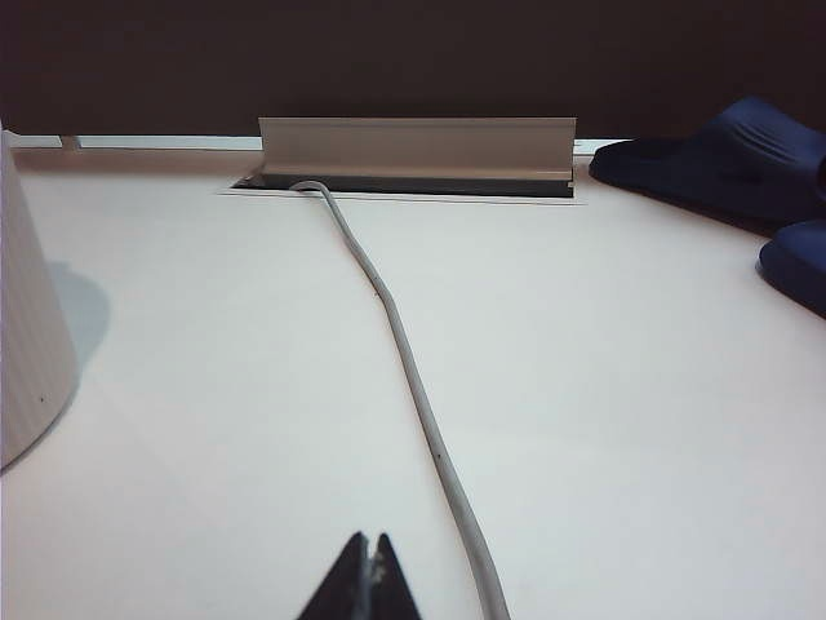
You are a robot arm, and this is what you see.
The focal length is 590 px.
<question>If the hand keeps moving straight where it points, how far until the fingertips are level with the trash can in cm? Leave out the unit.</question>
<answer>17.9</answer>
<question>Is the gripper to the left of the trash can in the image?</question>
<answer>no</answer>
